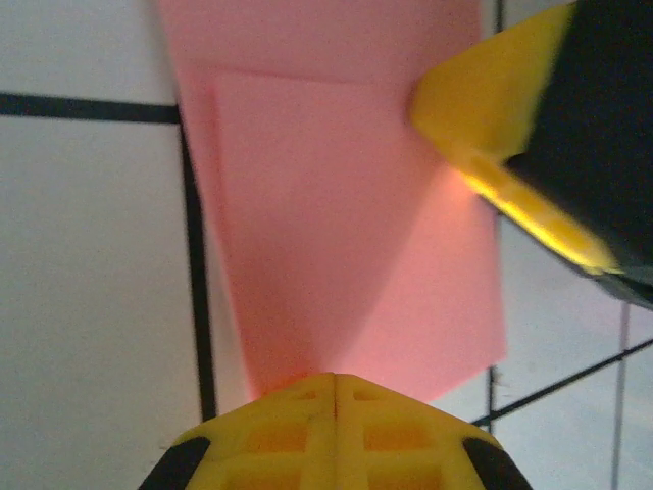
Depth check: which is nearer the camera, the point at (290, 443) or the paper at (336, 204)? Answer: the point at (290, 443)
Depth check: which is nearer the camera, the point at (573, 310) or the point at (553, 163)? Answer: the point at (553, 163)
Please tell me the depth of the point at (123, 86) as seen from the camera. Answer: 7.7cm
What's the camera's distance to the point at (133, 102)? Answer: 7.9cm
